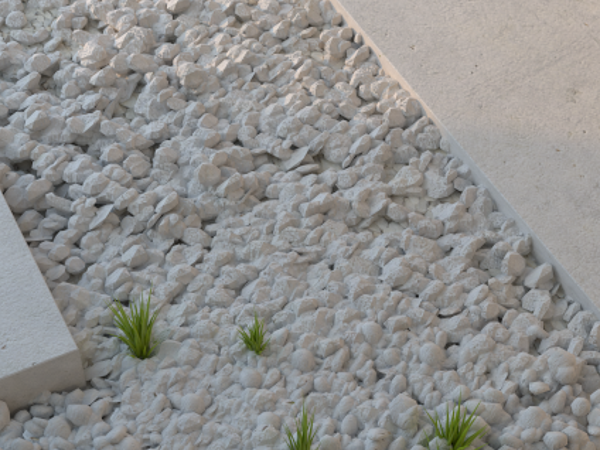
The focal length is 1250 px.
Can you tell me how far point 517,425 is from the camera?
78.5 inches

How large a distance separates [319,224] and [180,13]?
68cm

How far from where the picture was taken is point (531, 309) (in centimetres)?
220

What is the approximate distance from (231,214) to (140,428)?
1.63 ft

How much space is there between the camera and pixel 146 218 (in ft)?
7.49

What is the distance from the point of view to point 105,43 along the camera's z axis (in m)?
2.62

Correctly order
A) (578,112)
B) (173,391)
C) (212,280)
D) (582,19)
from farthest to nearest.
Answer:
(582,19) > (578,112) > (212,280) > (173,391)

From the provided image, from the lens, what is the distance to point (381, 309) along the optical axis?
85.1 inches

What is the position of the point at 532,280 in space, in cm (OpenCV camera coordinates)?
(40, 10, 222)

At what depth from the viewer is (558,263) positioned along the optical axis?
2216 mm

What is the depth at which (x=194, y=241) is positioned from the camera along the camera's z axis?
2269mm

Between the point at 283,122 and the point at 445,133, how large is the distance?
1.02 ft

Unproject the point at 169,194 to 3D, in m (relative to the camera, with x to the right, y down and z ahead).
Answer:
(-0.24, -0.06, 2.30)

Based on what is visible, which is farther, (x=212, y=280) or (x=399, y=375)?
(x=212, y=280)

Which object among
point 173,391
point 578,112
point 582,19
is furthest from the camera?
point 582,19

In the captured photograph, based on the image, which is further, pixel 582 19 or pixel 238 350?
pixel 582 19

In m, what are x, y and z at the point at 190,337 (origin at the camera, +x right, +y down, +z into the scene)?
(-0.19, 0.19, 2.11)

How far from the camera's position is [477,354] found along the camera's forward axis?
6.87 ft

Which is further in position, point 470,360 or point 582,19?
point 582,19

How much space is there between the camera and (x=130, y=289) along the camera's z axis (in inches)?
86.1

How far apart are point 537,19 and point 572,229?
1.91ft

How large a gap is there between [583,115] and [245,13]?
75 cm

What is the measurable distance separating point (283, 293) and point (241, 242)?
0.14 metres
